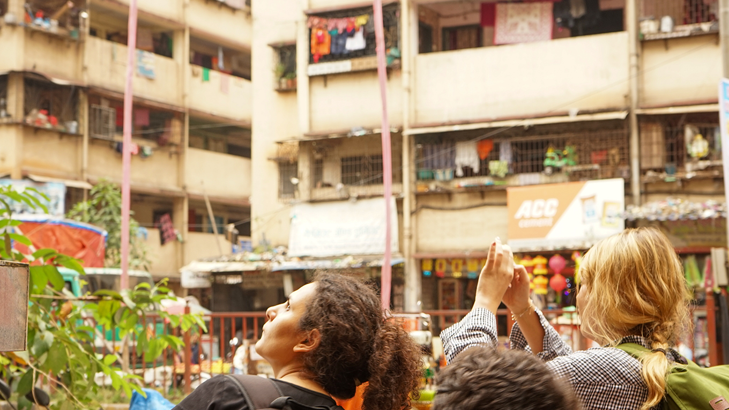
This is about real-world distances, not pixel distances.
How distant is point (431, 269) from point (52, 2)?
1168 cm

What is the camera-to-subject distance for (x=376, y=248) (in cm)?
1754

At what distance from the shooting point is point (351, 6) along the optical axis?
18240mm

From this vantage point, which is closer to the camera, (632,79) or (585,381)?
(585,381)

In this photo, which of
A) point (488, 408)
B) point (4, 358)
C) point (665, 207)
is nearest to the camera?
point (488, 408)

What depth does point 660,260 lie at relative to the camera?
7.11 feet

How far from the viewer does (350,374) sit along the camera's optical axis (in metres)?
2.11

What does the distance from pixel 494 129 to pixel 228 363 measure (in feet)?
29.9

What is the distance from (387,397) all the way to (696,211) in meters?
13.1

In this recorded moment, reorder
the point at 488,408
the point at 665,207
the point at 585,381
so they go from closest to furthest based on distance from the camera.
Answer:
the point at 488,408 < the point at 585,381 < the point at 665,207

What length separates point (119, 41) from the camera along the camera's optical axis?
24729 millimetres

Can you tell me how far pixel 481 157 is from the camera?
17153 mm

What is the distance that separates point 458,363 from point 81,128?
21.7 m

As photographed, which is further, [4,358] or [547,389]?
[4,358]

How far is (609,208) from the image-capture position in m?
15.3

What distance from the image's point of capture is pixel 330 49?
18.3 metres

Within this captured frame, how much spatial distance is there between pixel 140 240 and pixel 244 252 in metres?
3.97

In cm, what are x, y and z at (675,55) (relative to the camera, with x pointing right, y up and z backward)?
(540, 260, -1581)

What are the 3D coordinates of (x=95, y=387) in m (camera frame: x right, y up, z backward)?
(-1.13, -0.76, -3.82)

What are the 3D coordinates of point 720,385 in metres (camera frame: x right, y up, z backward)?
(0.79, -0.40, -2.01)

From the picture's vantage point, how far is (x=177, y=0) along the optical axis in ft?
80.0

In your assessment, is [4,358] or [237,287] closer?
[4,358]

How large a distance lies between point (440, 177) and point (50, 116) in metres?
9.94
